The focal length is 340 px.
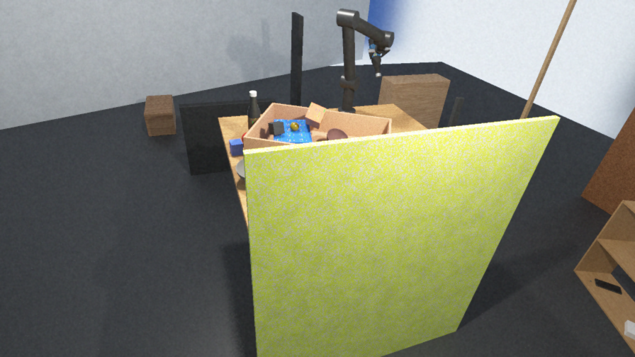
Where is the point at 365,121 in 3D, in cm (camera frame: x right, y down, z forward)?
(23.5, -28.1, 168.2)

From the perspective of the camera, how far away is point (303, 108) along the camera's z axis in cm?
170.9

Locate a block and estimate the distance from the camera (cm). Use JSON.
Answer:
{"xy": [236, 146], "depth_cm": 149.3}

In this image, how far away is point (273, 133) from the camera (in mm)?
1514

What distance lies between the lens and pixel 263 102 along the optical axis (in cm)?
286.3

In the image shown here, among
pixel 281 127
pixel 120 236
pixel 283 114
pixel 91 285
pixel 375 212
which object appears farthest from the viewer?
pixel 120 236

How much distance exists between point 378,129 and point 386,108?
0.45 metres

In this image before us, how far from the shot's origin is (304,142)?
59.36 inches

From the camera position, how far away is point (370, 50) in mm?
1941

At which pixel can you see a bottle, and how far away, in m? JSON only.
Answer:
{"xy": [375, 59], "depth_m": 2.038}

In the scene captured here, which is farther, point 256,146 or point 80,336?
point 80,336

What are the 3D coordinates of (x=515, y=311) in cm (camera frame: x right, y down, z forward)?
(118.1, 79.2, 203.9)

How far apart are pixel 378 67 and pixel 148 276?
188.4cm

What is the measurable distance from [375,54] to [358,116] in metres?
0.58

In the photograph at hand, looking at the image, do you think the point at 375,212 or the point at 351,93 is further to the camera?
the point at 351,93

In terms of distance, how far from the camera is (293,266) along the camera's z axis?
115.0cm

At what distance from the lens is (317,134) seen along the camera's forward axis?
68.23 inches

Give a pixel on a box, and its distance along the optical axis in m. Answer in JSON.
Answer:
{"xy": [315, 115], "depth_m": 1.486}

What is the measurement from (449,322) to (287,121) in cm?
135.3

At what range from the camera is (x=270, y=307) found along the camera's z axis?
122.7 cm
